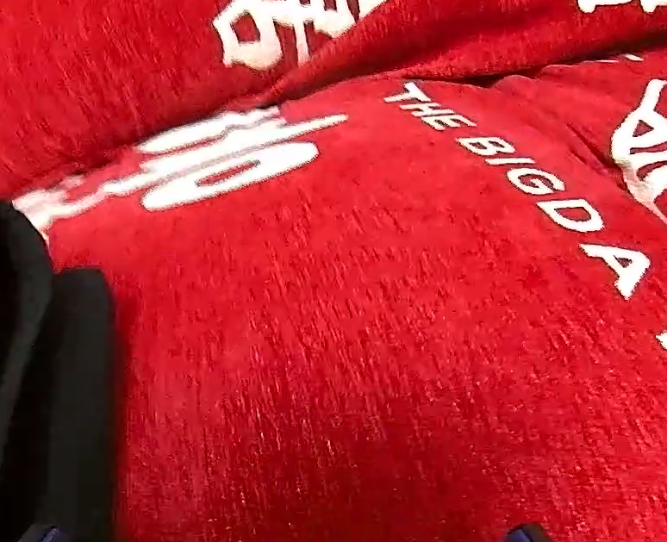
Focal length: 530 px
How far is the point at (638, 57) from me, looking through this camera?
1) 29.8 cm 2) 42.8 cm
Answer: 2)
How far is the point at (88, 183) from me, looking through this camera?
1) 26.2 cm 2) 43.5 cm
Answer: 2)
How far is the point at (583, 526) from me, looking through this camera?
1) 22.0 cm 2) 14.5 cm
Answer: 2)
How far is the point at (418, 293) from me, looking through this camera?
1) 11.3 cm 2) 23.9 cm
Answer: 2)
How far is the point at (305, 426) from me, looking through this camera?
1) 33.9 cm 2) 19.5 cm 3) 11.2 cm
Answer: 2)
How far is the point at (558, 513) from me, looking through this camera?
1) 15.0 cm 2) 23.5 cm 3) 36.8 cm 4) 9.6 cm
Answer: 1)
